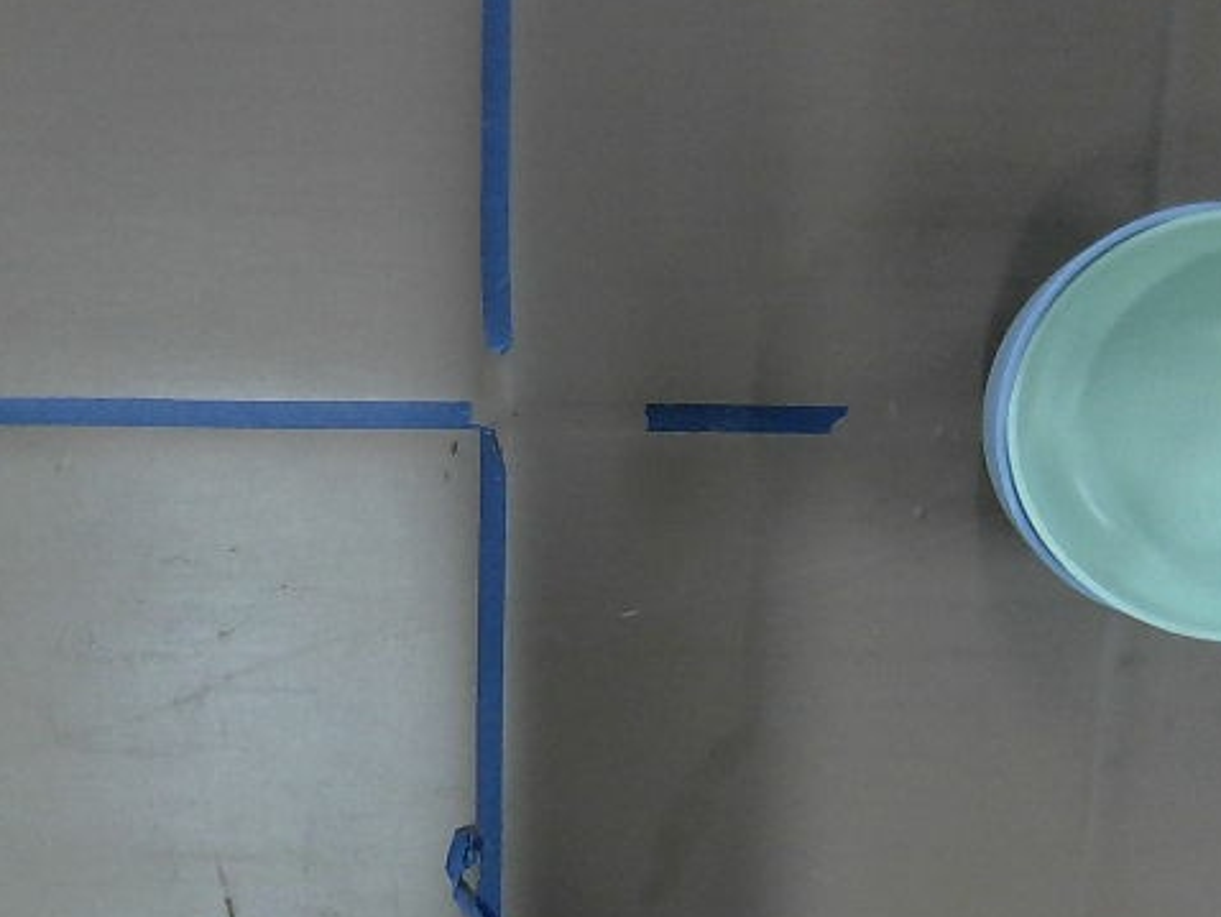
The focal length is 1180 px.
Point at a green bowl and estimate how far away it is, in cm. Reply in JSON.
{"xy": [1176, 386], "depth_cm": 42.9}
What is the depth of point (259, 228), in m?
0.421
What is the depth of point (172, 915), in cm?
46.7
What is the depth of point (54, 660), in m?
0.448
